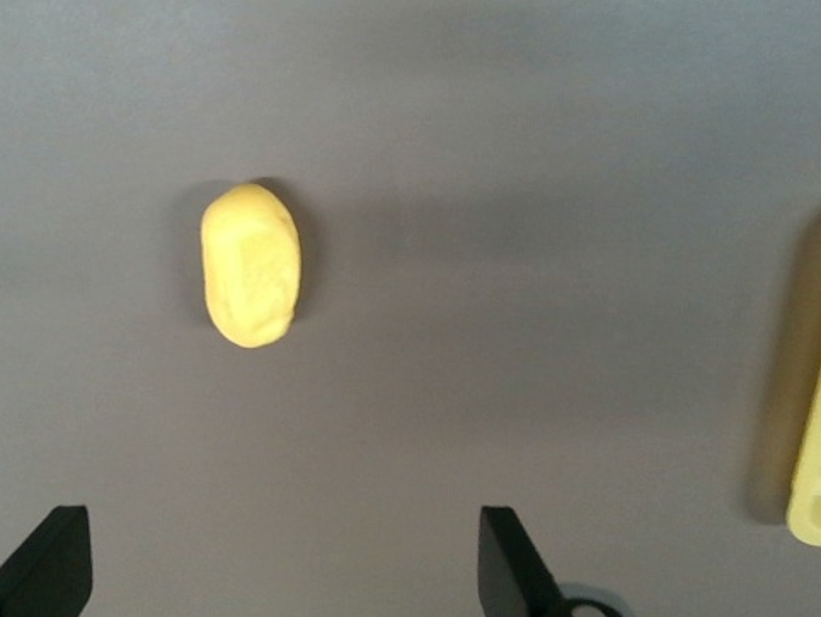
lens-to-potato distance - 33.8cm.
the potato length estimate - 8.9cm.
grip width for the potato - 5.2cm.
